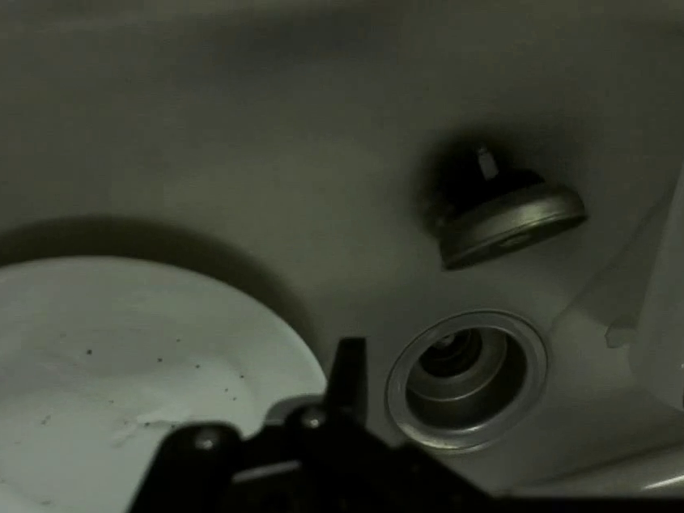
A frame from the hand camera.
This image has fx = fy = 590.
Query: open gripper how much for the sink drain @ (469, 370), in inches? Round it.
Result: 4 inches.
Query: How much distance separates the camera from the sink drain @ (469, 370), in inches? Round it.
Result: 16 inches.
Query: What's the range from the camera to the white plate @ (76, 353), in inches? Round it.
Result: 12 inches.
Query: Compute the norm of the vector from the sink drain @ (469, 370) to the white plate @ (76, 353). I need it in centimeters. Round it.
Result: 23 centimeters.
